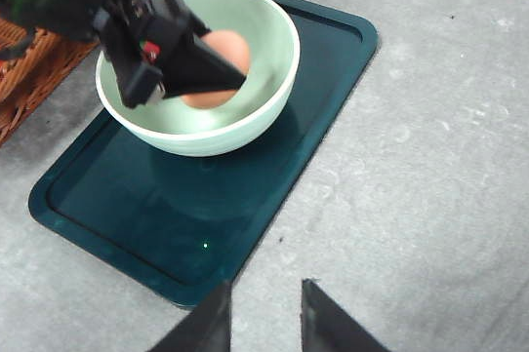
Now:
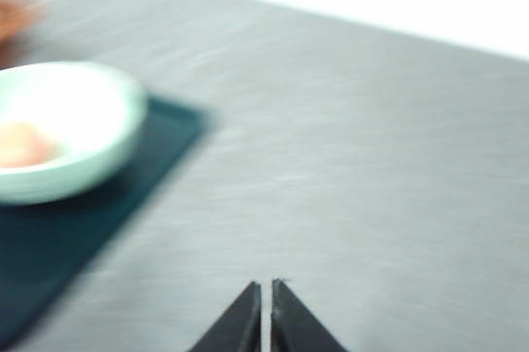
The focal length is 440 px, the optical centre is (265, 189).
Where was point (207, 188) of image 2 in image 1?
[374, 128]
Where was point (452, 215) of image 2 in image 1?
out of view
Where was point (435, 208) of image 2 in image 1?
out of view
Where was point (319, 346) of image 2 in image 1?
on the gripper
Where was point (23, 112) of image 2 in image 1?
hidden
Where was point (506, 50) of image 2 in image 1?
out of view
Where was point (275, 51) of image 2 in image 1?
out of view
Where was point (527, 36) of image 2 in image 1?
out of view
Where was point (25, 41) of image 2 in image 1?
out of view
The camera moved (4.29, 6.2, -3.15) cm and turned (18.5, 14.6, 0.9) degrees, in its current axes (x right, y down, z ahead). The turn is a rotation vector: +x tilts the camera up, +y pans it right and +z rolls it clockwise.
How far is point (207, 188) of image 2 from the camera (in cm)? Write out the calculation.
Same point in image 1: (374, 128)
Lens distortion: small
Without the rotation = (374, 128) rotated by (-18.5, -14.6, -0.9) degrees = (259, 271)
Disparity in y = 271 - 188 = 83 px
Pixels from centre = 271 - 189 = 82 px
Depth = (focal length * move down - pixels from centre * move ahead) / disparity = (440 * 6.2 - 82 * (-3.15)) / 83 = (2728 - (-258.3)) / 83 = 2986.3 / 83 = 36.0 cm
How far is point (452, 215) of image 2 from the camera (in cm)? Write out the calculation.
Same point in image 1: out of view, so can't triangulate
Estimated depth: about 36.5 cm
